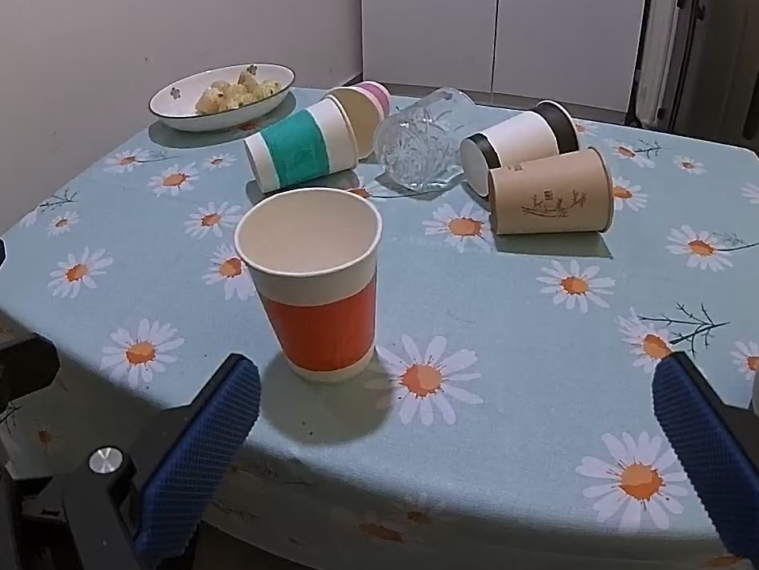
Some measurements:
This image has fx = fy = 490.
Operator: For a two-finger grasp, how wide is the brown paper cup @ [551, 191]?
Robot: 0.057 m
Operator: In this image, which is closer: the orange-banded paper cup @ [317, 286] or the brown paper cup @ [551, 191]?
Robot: The orange-banded paper cup
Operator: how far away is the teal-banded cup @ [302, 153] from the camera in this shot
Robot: 0.408 m
